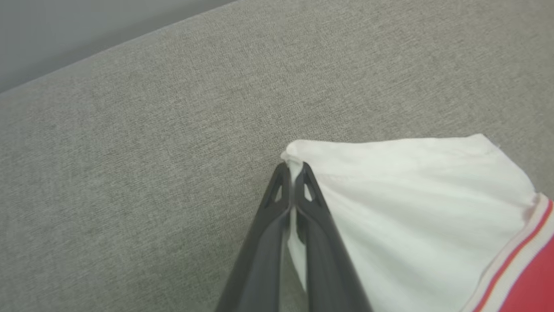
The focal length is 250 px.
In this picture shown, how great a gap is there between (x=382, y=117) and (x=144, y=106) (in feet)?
0.39

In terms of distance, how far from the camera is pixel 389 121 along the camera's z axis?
124 mm

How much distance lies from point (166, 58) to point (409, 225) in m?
0.15

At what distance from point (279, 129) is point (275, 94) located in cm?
1.9

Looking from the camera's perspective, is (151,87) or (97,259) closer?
(97,259)

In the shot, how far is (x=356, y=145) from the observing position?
0.393 ft

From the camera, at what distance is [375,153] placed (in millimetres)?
120

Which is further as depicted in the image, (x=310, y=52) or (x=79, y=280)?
(x=310, y=52)

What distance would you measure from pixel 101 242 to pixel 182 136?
5.7 centimetres

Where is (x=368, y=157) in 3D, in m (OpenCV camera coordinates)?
(0.045, 0.000, 0.119)

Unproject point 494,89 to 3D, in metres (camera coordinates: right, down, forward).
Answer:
(0.122, -0.037, 0.132)

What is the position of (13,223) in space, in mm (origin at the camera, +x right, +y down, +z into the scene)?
(-117, 30, 107)

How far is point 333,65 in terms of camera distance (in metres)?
0.13

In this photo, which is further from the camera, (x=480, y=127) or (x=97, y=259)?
(x=480, y=127)

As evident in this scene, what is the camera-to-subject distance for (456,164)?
121mm

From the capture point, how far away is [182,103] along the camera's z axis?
0.12 m

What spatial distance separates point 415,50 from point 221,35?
109 millimetres

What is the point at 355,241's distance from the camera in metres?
0.11

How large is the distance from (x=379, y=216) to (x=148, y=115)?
0.12 m

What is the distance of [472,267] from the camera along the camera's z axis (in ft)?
0.36

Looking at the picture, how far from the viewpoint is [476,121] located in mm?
126
